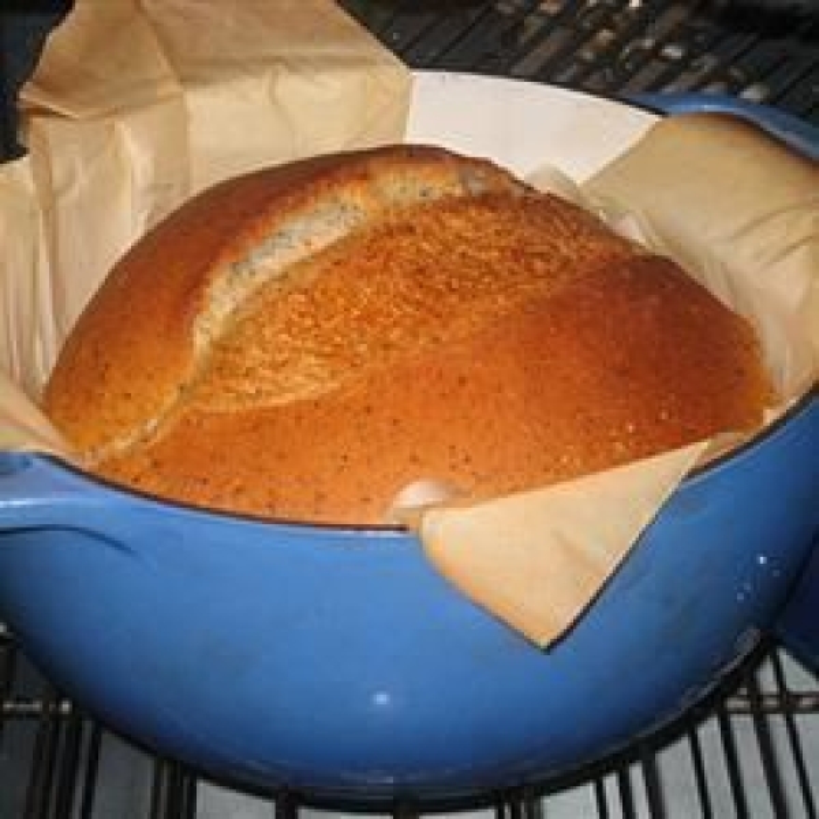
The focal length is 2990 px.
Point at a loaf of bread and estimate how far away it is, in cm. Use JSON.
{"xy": [388, 343], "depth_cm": 93.7}
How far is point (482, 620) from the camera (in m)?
0.869
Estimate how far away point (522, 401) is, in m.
0.916
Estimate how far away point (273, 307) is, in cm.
97.2
